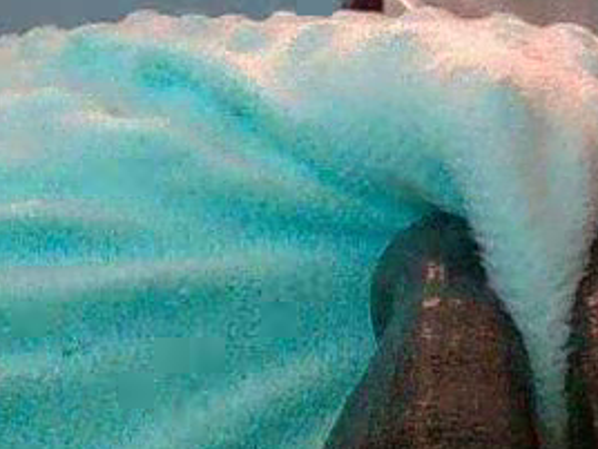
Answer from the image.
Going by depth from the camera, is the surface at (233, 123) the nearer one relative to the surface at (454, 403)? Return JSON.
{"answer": false}
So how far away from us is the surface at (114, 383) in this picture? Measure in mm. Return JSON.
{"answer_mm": 104}
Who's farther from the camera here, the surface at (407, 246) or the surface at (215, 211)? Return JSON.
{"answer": "surface at (215, 211)"}
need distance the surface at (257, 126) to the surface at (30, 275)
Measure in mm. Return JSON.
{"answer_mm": 33}
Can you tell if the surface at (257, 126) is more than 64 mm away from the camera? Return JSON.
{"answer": true}
